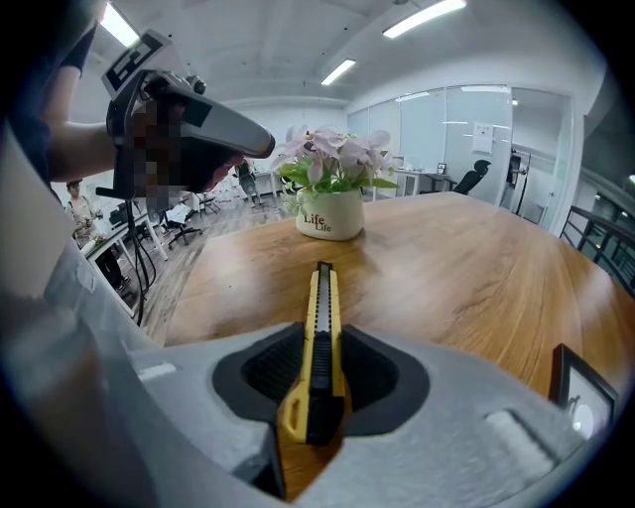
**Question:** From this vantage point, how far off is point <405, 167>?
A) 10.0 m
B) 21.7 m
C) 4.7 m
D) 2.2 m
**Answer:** D)

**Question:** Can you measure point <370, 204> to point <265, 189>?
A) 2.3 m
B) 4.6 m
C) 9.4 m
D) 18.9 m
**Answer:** B)

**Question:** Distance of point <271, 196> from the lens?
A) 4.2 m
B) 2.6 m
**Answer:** A)

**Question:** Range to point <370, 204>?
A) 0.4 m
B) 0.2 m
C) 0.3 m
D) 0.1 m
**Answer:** A)

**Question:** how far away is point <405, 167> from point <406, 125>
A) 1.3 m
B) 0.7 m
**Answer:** A)

